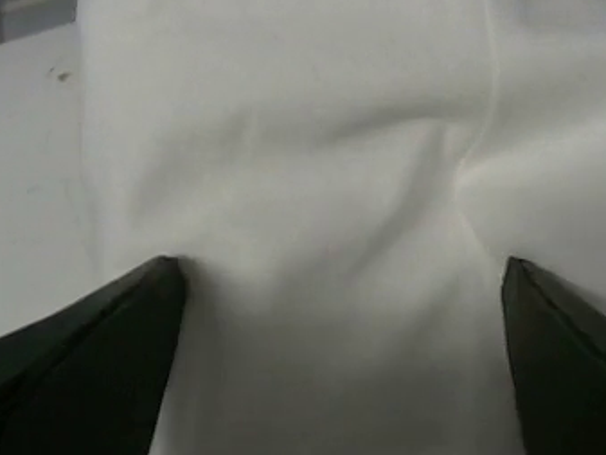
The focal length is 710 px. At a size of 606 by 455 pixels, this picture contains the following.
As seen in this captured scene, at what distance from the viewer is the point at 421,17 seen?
135 millimetres

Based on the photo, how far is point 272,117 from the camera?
0.14 metres

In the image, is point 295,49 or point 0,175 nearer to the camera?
point 295,49

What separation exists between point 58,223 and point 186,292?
0.537 ft

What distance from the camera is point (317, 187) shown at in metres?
0.14

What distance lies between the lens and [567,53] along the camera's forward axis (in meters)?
0.13

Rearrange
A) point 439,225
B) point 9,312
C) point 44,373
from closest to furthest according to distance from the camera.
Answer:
point 44,373 → point 439,225 → point 9,312

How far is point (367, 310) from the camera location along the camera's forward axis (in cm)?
13.7

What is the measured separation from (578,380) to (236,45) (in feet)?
0.30

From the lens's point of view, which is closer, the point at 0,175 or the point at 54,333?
the point at 54,333

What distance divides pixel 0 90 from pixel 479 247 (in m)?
0.24

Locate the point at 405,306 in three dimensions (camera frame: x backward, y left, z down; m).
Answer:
(-0.136, -0.020, 0.015)

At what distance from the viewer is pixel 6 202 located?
304mm

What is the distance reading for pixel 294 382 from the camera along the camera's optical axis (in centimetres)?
14.0

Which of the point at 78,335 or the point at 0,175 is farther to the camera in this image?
the point at 0,175

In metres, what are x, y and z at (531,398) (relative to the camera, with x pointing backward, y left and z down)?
(-0.125, -0.041, 0.031)

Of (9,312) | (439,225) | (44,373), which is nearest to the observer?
(44,373)

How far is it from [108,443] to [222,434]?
0.03m

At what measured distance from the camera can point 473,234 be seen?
136 mm

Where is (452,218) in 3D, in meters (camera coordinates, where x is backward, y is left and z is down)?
(-0.137, -0.030, -0.002)

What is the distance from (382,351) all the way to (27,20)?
9.65 inches

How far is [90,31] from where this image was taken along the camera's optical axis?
6.00 inches

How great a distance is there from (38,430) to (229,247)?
58 mm
